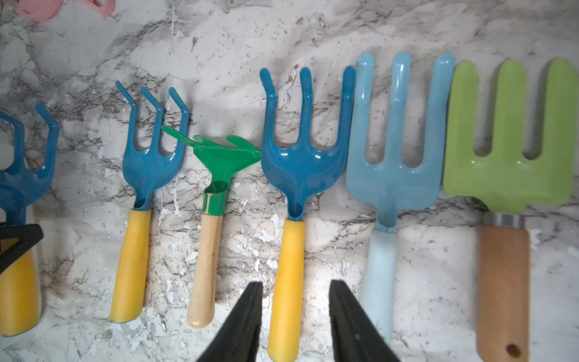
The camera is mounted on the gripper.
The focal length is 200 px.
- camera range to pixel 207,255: 16.7 centimetres
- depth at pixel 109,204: 21.3 centimetres
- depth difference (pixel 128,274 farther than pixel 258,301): 9.4 centimetres
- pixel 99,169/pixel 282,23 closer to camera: Pixel 282,23
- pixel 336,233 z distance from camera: 16.5 centimetres
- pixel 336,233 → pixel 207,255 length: 10.8 centimetres
